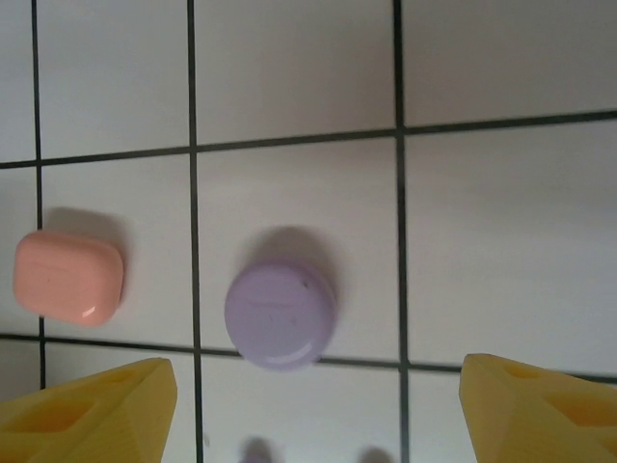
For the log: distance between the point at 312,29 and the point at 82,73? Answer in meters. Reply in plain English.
I get 0.130 metres.
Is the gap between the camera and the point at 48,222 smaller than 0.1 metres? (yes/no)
No.
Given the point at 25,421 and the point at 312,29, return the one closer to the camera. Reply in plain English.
That's the point at 25,421.
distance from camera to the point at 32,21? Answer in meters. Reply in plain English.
0.214 metres or so.
